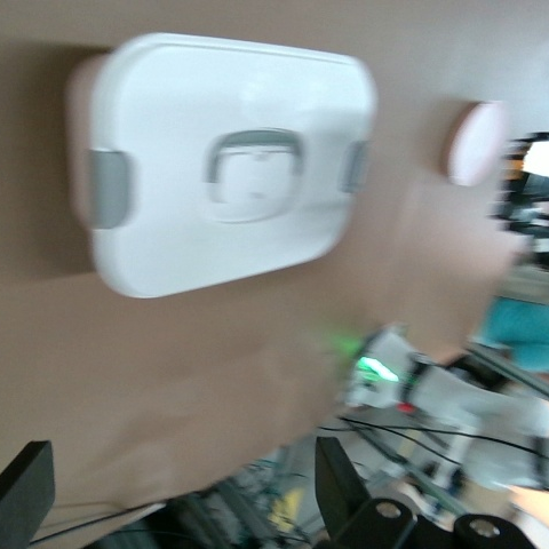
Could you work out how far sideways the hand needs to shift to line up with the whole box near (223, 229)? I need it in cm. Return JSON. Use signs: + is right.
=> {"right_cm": 2}
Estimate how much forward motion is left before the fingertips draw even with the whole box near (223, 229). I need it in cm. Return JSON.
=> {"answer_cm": 30}
